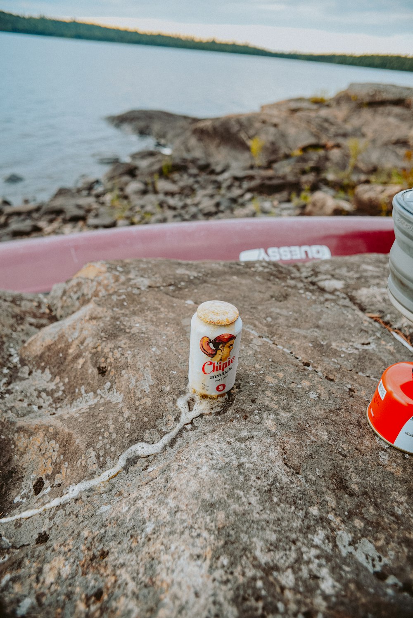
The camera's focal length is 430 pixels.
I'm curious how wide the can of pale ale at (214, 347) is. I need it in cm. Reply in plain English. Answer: Around 6.3 cm across.
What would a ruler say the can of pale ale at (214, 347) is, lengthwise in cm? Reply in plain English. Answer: Maybe 12.3 cm.
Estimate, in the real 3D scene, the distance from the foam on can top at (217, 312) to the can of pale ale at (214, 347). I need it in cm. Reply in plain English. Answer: approx 4.5 cm
